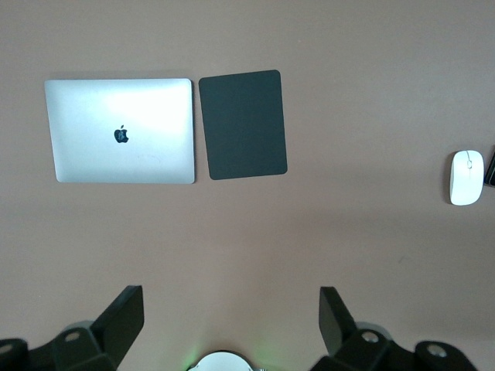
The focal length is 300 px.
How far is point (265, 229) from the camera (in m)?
0.652
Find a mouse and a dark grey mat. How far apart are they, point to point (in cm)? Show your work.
Mouse: pixel (467, 176), depth ≈ 58.8 cm
Dark grey mat: pixel (243, 124), depth ≈ 61.0 cm
Difference across the image ≈ 45.7 cm
Depth difference = 61.0 - 58.8 = 2.2 cm
Straight-line distance = √(difference across the image² + depth difference²) = √(45.7² + 2.2²) = 45.8 cm
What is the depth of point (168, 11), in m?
0.575
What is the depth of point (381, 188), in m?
0.624
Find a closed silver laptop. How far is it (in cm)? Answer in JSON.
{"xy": [119, 141], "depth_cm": 62.0}
